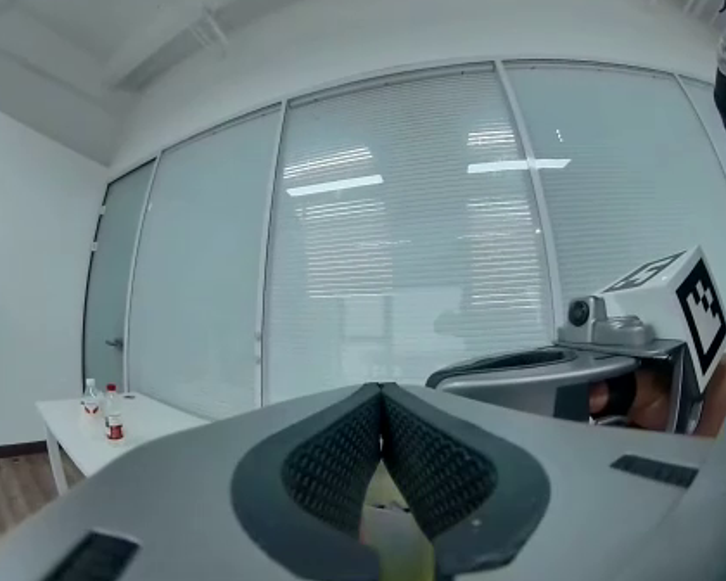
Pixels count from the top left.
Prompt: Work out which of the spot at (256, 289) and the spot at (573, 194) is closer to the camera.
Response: The nearer one is the spot at (573, 194).

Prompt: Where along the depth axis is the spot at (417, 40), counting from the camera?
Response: It's roughly 95.5 cm from the lens.

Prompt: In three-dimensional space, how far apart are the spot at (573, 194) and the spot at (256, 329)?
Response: That's roughly 130.3 cm.

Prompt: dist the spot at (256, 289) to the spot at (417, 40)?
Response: It's about 145.6 cm.

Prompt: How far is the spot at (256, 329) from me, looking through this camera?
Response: It's 103.3 cm away.

